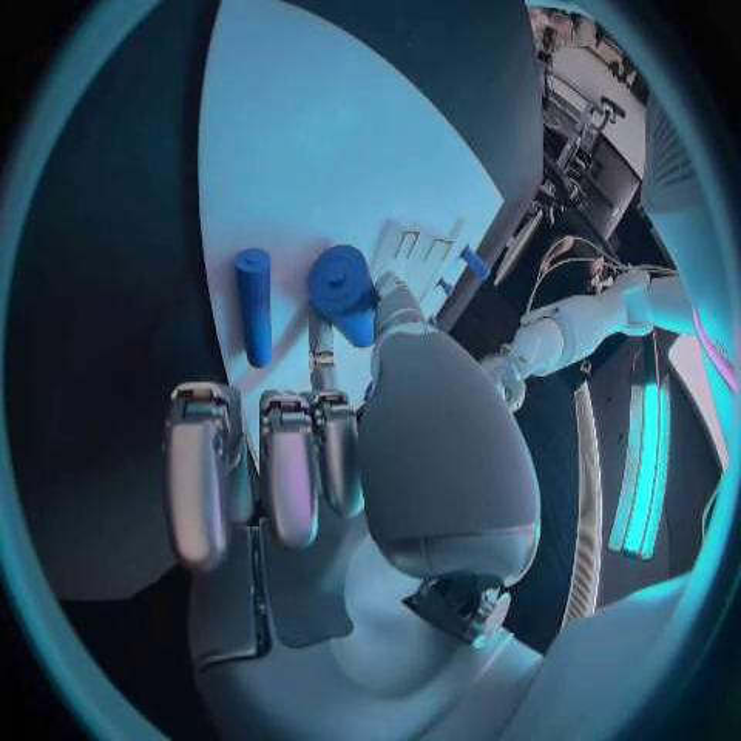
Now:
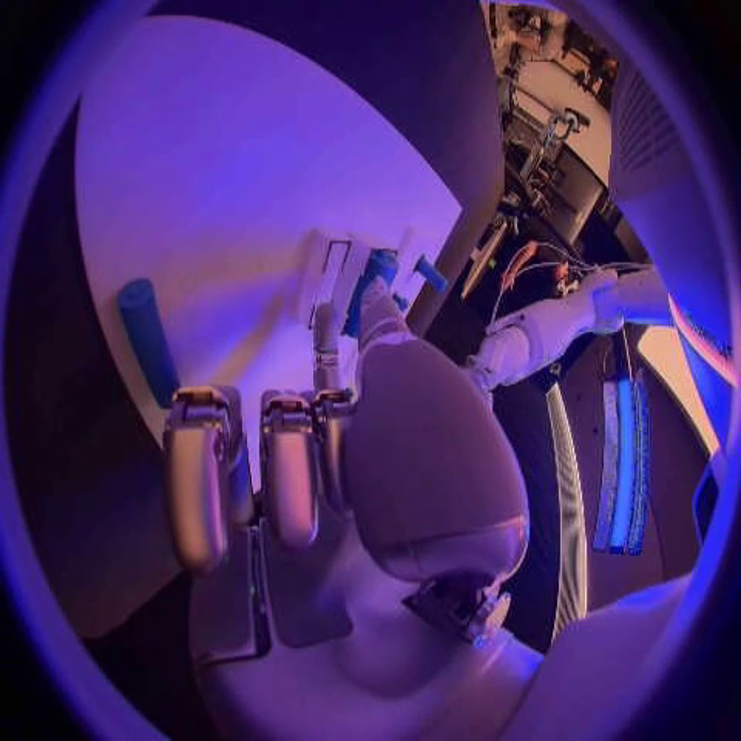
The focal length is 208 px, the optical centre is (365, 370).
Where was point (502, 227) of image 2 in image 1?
[537, 216]
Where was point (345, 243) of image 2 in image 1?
[414, 233]
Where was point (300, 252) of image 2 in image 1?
[376, 238]
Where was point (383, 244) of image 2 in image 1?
[441, 235]
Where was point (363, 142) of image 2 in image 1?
[432, 147]
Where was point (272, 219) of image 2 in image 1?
[360, 209]
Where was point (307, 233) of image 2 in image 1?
[384, 223]
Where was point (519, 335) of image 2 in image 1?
[553, 328]
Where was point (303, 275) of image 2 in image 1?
[376, 258]
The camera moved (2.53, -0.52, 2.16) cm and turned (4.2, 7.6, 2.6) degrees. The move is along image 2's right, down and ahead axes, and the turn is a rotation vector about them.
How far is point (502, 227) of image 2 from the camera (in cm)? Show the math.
Match in image 1: (537, 216)
Lens distortion: too large to triangulate
Depth by eye ≈ 125.5 cm
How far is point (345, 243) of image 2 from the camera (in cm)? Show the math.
Match in image 1: (414, 233)
Lens distortion: too large to triangulate
Depth by eye ≈ 11.6 cm
